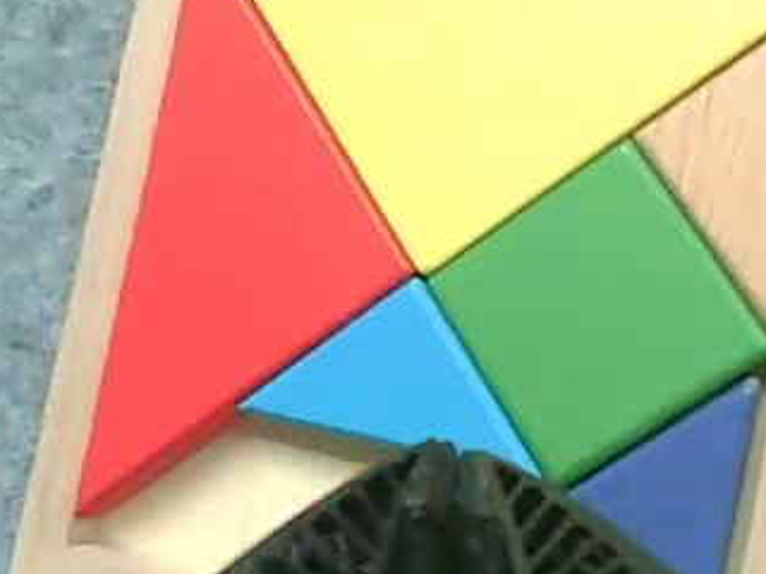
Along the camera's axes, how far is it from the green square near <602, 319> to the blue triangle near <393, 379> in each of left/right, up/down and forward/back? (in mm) Left: 29 mm; down: 9 mm; forward: 9 mm
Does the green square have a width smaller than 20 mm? Nope
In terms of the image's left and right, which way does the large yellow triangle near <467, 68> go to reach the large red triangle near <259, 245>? Left
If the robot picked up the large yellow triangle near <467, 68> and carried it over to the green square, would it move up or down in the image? Down
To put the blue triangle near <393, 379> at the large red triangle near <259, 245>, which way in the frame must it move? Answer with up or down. Up
